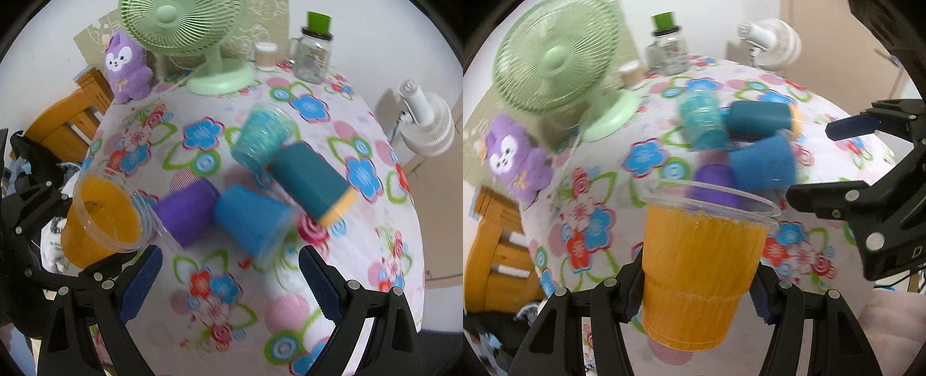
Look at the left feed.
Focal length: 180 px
Please report the distance between the lens and the blue cup seen at 250,221.
A: 48 millimetres
B: 170 millimetres
C: 90 millimetres
B
I want to know how far the point at 369,214 is from the blue cup seen at 250,221.
A: 77 millimetres
B: 123 millimetres
C: 197 millimetres
D: 48 millimetres
C
Next, the distance between the purple cup seen at 186,212 and the teal cup seen at 261,139.
A: 128 millimetres
B: 90 millimetres
A
Please determine how far apart the point at 130,271 and the dark teal tumbler seen at 311,183 are.
A: 190 millimetres
B: 106 millimetres
A
please estimate depth for the dark teal tumbler seen at 311,183
A: 358 millimetres
B: 188 millimetres
C: 682 millimetres
B
Please report the distance between the lens and the teal cup seen at 261,139.
A: 333 millimetres
B: 214 millimetres
C: 137 millimetres
B
please estimate depth for the purple cup seen at 186,212
A: 183 millimetres
B: 99 millimetres
A
Tell me the distance from the viewpoint to the point at 328,78.
A: 184 millimetres
B: 99 millimetres
C: 343 millimetres
D: 53 millimetres
C
